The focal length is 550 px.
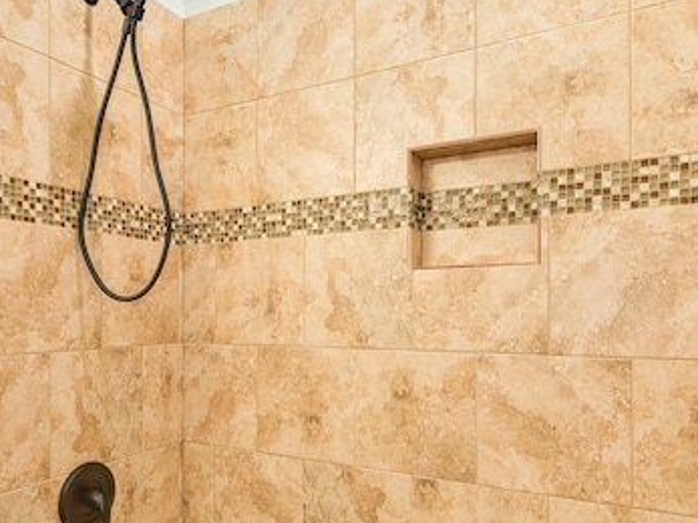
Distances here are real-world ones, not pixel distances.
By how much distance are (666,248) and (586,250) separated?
14 cm

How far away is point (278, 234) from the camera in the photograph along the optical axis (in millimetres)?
1581

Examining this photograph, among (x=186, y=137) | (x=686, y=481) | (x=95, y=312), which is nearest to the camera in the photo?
(x=686, y=481)

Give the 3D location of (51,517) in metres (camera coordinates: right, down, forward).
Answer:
(-0.72, 0.62, 1.20)

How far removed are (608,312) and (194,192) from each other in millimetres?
1197

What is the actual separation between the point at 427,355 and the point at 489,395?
172mm

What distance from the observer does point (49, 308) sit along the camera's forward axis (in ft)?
4.09

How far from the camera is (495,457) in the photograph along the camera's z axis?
1.29 m

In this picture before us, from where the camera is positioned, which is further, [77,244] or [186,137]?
[186,137]

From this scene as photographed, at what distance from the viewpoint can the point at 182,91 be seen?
1.77 meters

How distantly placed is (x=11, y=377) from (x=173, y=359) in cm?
56

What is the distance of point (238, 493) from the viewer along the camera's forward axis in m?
1.57

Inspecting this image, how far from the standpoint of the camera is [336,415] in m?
1.47

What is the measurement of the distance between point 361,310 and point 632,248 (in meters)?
0.62

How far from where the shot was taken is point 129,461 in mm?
1450

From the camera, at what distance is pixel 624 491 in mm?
1186

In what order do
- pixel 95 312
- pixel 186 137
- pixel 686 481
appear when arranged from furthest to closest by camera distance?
1. pixel 186 137
2. pixel 95 312
3. pixel 686 481

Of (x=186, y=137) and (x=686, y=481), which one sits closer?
(x=686, y=481)

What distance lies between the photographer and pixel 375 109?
1.49 m

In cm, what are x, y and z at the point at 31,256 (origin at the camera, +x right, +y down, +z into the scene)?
(-75, -1, 122)

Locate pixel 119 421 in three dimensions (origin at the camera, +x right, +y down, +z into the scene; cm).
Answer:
(-64, 44, 143)

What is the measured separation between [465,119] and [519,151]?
0.15 m
